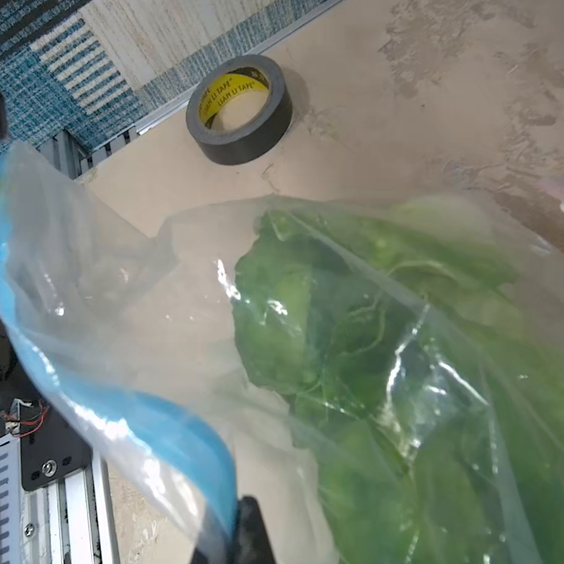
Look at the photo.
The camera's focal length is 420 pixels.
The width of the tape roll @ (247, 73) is 101 mm.
